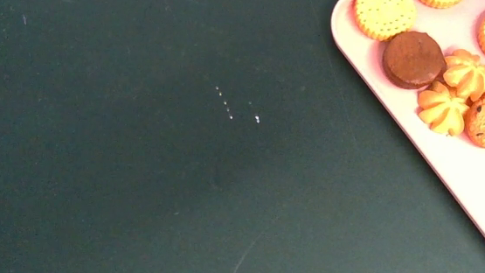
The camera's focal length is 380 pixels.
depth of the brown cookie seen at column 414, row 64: 28.2 centimetres
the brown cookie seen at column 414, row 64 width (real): 4.5 centimetres
